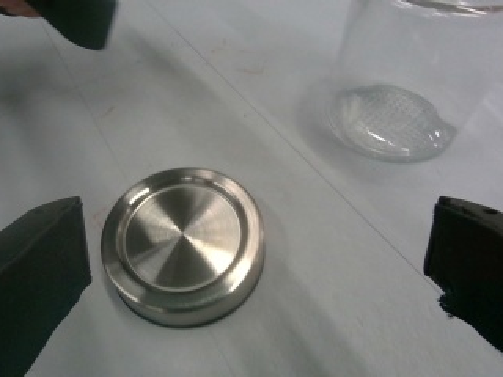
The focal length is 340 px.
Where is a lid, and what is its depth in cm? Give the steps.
Pixel: (184, 245)
Edge pixels: (102, 247), (261, 247)
Size in pixels = 261 - 102 = 159 px
True size ≈ 6.9 cm
Distance = focal length × true size / size in pixels = 340 × 6.9 / 159 = 14.8 cm
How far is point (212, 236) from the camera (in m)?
0.149
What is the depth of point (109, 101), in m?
0.234
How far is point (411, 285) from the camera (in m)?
0.149
